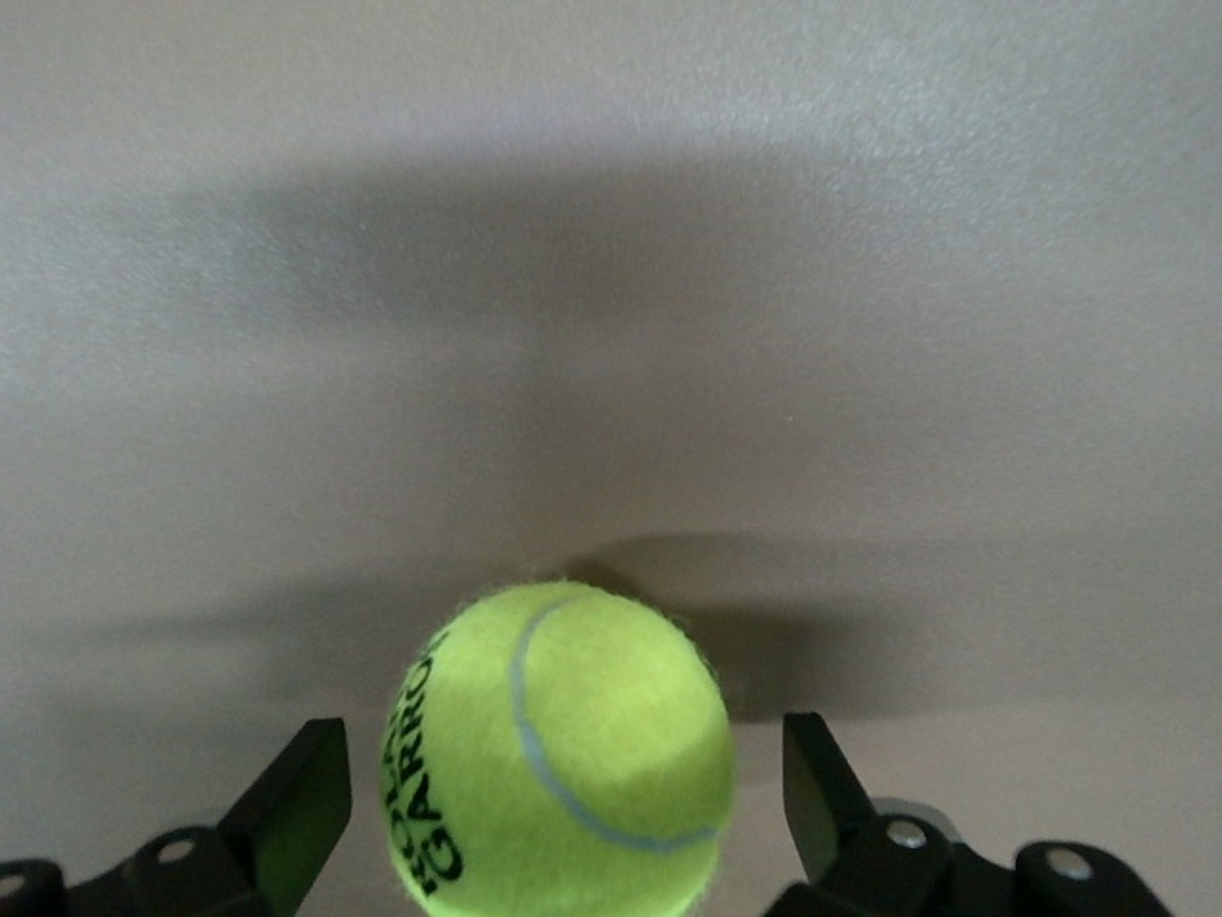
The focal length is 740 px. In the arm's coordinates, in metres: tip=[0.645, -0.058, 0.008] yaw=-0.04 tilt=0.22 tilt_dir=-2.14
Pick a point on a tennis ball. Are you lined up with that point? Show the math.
Tennis ball: pixel (558, 753)
Where the gripper would land: (573, 705)
Error right in the image ~ 0.006 m (measured parallel to the ground, though from here the point appears left of the landing spot)
Error up in the image ~ 0.026 m (measured parallel to the ground, though from here the point appears below the landing spot)
Image right, in the arm's axes = (cos(yaw), sin(yaw)) = (cos(-0.04), sin(-0.04)) = (0.999, -0.040)
Image up, in the arm's axes = (-sin(yaw), cos(yaw)) = (0.040, 0.999)
Move = error right * image right + error up * image up = 0.006 * (0.999, -0.040) + 0.026 * (0.040, 0.999) = (0.007, 0.026) m
Goal = tip + move = (0.645, -0.058) + (0.007, 0.026) = (0.652, -0.032) m
Length of the move = sqrt(0.007**2 + 0.026**2) = 0.027 m
Lined up (within 0.02 m)? 0.027 >= 0.02, so no
